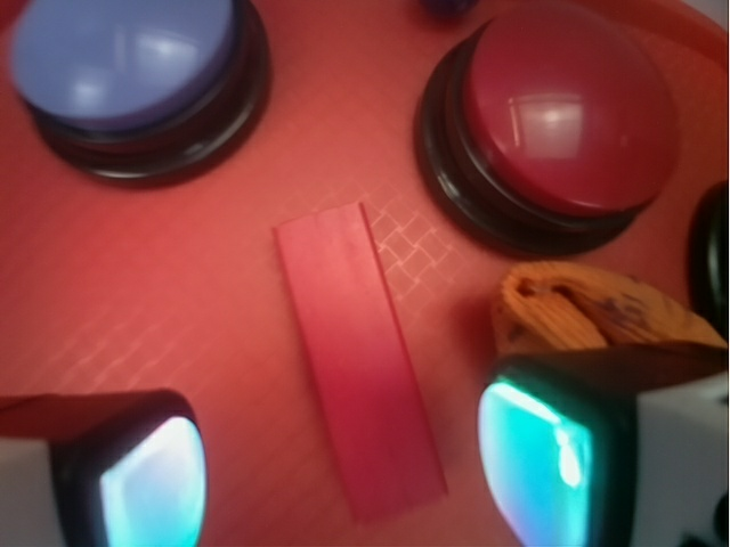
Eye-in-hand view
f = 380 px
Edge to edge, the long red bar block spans three centimetres.
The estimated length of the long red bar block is nine centimetres.
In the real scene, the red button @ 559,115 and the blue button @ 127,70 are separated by twelve centimetres, point to point.
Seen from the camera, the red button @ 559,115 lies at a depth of ten centimetres.
